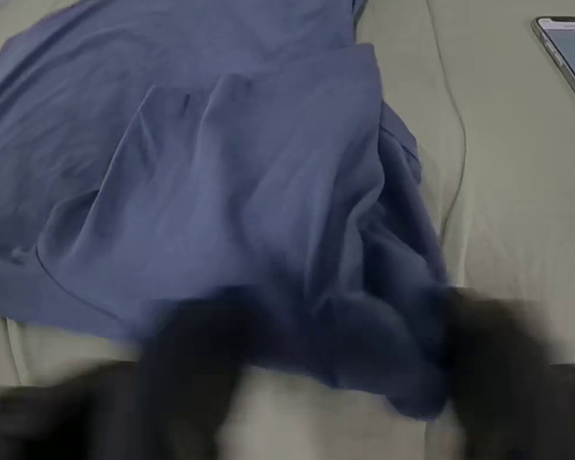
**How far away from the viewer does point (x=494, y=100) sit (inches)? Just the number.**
6.1

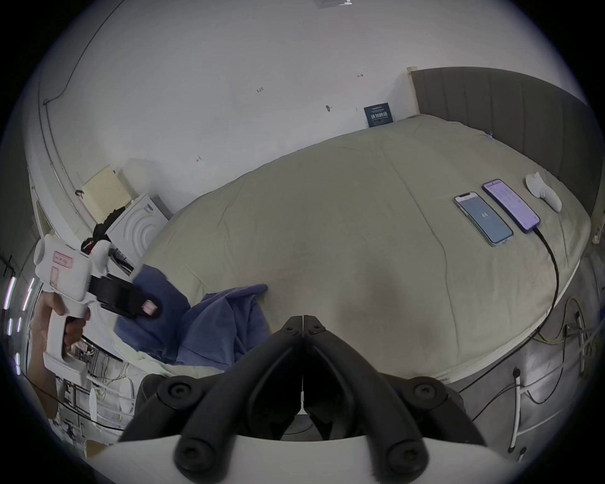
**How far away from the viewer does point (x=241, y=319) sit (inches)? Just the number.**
10.9

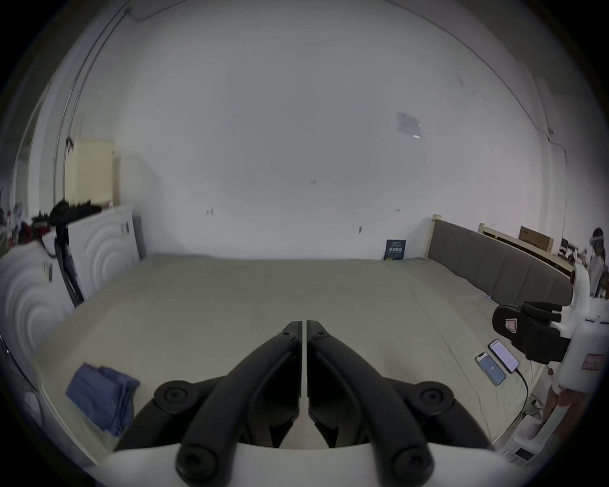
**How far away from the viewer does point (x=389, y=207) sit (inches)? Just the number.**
44.4

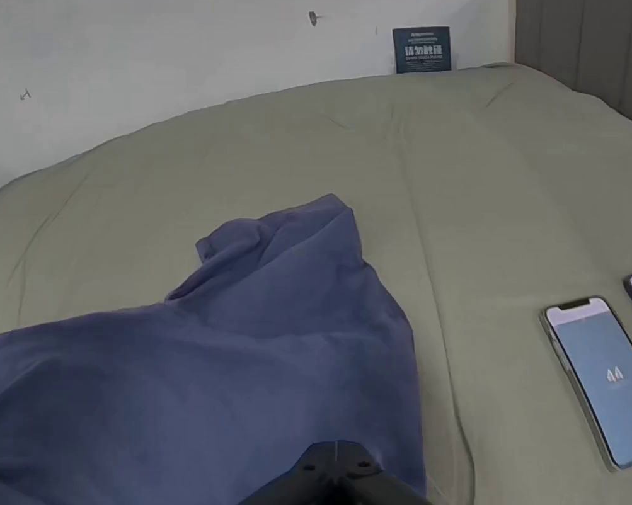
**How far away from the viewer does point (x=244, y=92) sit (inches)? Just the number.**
40.3

